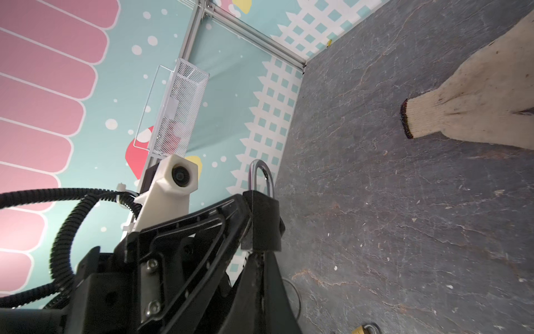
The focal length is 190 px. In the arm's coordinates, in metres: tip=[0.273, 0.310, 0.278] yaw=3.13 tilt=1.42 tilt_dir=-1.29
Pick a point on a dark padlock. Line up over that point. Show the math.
Dark padlock: at (262, 239)
Going straight down, the gripper lands at: (260, 266)
Error right in the image ~ 0.010 m
Error up in the image ~ 0.009 m
Image right, in the arm's axes = (cos(yaw), sin(yaw)) = (cos(3.13), sin(3.13)) = (-1.000, 0.012)
Image up, in the arm's axes = (-sin(yaw), cos(yaw)) = (-0.012, -1.000)
Move = error right * image right + error up * image up = 0.010 * (-1.000, 0.012) + 0.009 * (-0.012, -1.000) = (-0.010, -0.009) m
Goal = tip + move = (0.273, 0.310) + (-0.010, -0.009) = (0.263, 0.301) m
Length of the move = sqrt((-0.010)**2 + (-0.009)**2) = 0.013 m
Lined up to begin with (within 0.02 m)? 0.013 < 0.02, so yes
